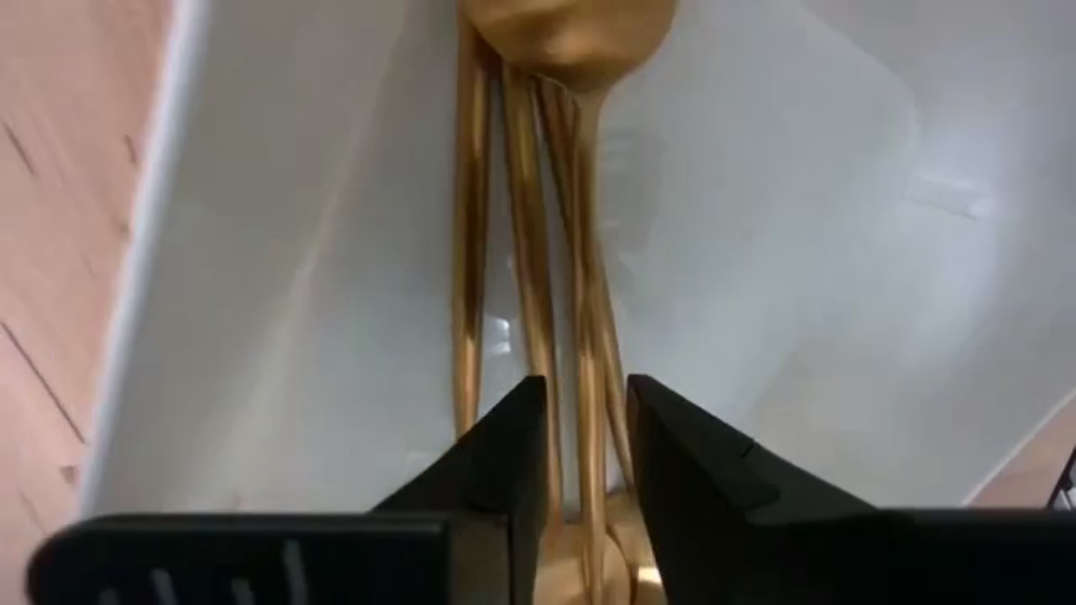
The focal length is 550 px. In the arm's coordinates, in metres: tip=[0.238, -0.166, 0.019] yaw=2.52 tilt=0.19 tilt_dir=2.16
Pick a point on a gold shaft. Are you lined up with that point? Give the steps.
Gold shaft: at (522, 145)
Spot straight below the gripper: (565, 343)
Error right in the image ≈ -0.010 m
Error up in the image ≈ 0.047 m
Image right, in the arm's axes = (cos(yaw), sin(yaw)) = (cos(2.52), sin(2.52)) = (-0.813, 0.582)
Image up, in the arm's axes = (-sin(yaw), cos(yaw)) = (-0.582, -0.813)
Move = error right × image right + error up × image up = -0.010 × (-0.813, 0.582) + 0.047 × (-0.582, -0.813) = (-0.019, -0.044) m
Goal = tip + move = (0.238, -0.166) + (-0.019, -0.044) = (0.219, -0.210) m
Distance to move = √((-0.019)² + (-0.044)²) = 0.048 m
Lined up (within 0.02 m)? 0.048 ≥ 0.02, so no
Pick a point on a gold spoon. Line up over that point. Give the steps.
Gold spoon: at (577, 41)
Spot straight below the gripper: (565, 343)
Error right in the image ≈ 0.000 m
Error up in the image ≈ 0.067 m
Image right, in the arm's axes = (cos(yaw), sin(yaw)) = (cos(2.52), sin(2.52)) = (-0.813, 0.582)
Image up, in the arm's axes = (-sin(yaw), cos(yaw)) = (-0.582, -0.813)
Move = error right × image right + error up × image up = 0.000 × (-0.813, 0.582) + 0.067 × (-0.582, -0.813) = (-0.039, -0.054) m
Goal = tip + move = (0.238, -0.166) + (-0.039, -0.054) = (0.199, -0.220) m
Distance to move = √((-0.039)² + (-0.054)²) = 0.067 m
Lined up already (within 0.02 m)? 0.067 ≥ 0.02, so no
